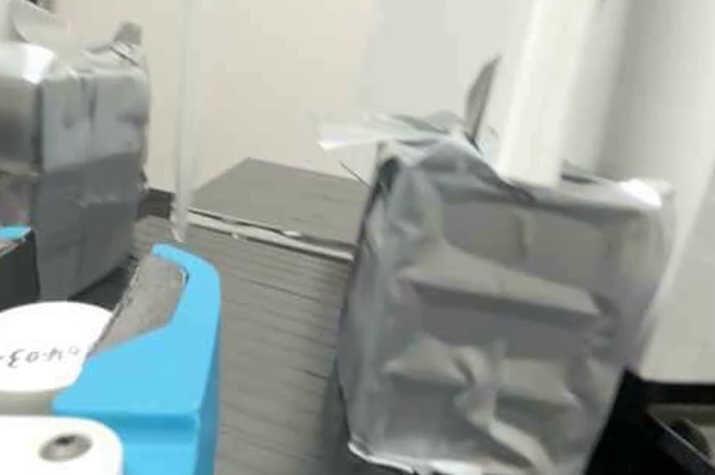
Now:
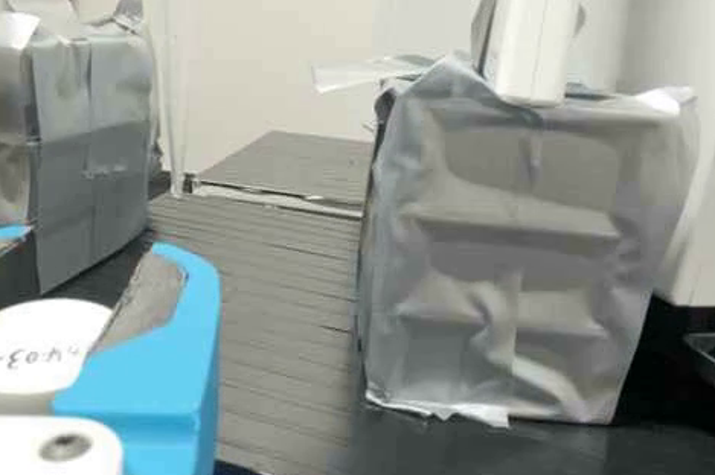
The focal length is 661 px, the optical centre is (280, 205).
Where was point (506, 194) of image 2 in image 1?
[498, 266]
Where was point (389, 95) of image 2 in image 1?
[394, 162]
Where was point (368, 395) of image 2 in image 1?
[351, 447]
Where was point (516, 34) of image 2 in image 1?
[519, 120]
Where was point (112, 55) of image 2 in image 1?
[115, 88]
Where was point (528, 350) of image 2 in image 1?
[506, 414]
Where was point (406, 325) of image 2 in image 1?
[394, 382]
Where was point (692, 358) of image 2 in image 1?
[655, 431]
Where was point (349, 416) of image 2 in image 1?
[329, 466]
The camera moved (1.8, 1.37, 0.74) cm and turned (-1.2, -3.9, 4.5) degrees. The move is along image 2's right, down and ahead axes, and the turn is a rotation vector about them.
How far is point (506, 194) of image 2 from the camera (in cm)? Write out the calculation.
Match in image 1: (498, 266)
Lens distortion: small
With the camera's turn undone = (498, 266) rotated by (1.2, 3.9, -4.5) degrees = (552, 234)
Parallax in x = 552 - 506 = 46 px
Pixels from centre = 552 - 280 = 272 px
Depth = (focal length * move right - pixels from centre * move ahead) / parallax = (661 * 1.8 - 272 * 0.74) / 46 = (1189.8 - 201.28) / 46 = 988.52 / 46 = 21.5 cm
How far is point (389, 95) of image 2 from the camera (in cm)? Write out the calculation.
Match in image 1: (394, 162)
Lens distortion: small
With the camera's turn undone = (394, 162) rotated by (1.2, 3.9, -4.5) degrees = (437, 137)
Parallax in x = 437 - 389 = 48 px
Pixels from centre = 437 - 280 = 157 px
Depth = (focal length * move right - pixels from centre * move ahead) / parallax = (661 * 1.8 - 157 * 0.74) / 48 = (1189.8 - 116.18) / 48 = 1073.62 / 48 = 22.4 cm
